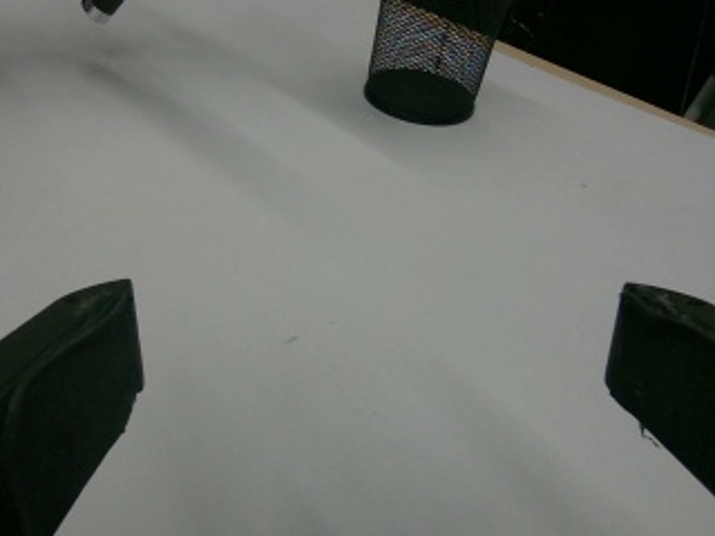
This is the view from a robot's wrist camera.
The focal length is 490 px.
Give me the range from the camera to the cup located at (x=432, y=61). Answer: 314mm
Report the point-to-point distance between the cup located at (x=432, y=61) and pixel (x=369, y=356). Answer: 215mm
how far away is pixel (x=369, y=356) from the camera in this shot Answer: 185mm
For this image, determine the depth of pixel (x=331, y=56). Answer: 407mm
